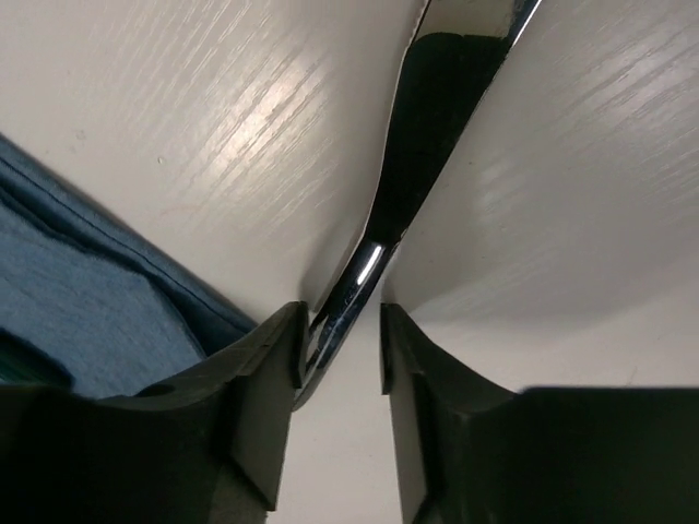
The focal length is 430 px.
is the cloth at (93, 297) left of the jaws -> yes
